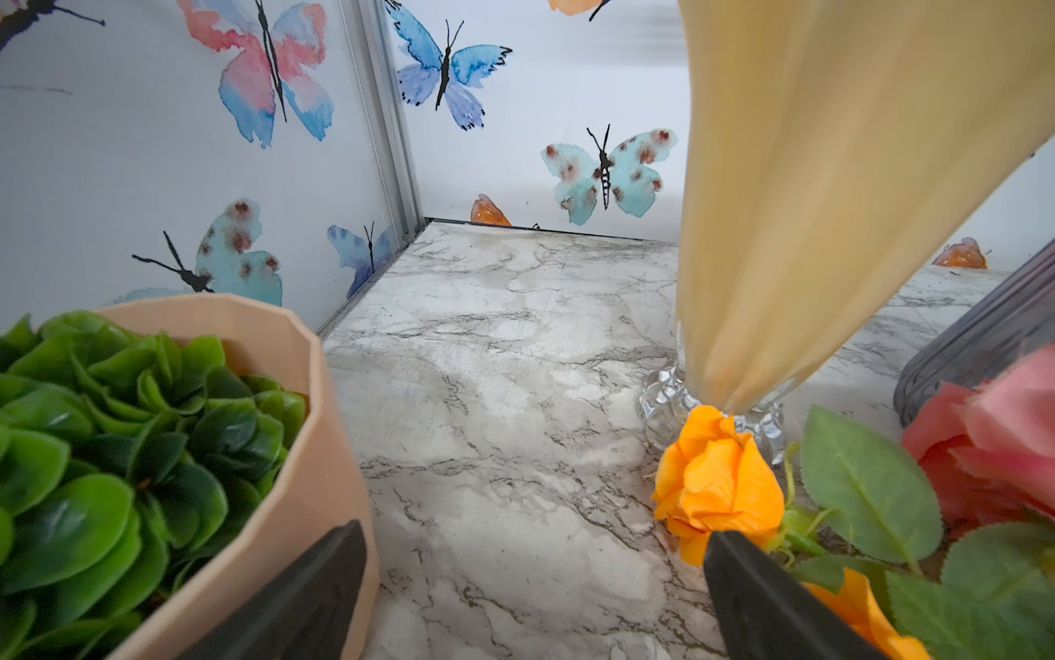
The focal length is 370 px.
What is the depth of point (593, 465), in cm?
22.9
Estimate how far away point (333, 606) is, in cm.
8.7
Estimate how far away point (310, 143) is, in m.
0.37
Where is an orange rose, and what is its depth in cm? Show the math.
Position in the image: (718, 479)
Opposite edges: (656, 519), (762, 459)
Span in pixels = √((762 - 656)² + (519 - 459)²) = 122 px
Physical span ≈ 5.8 cm
Distance = focal length · physical span / span in pixels = 370 · 5.8 / 122 = 17.6 cm
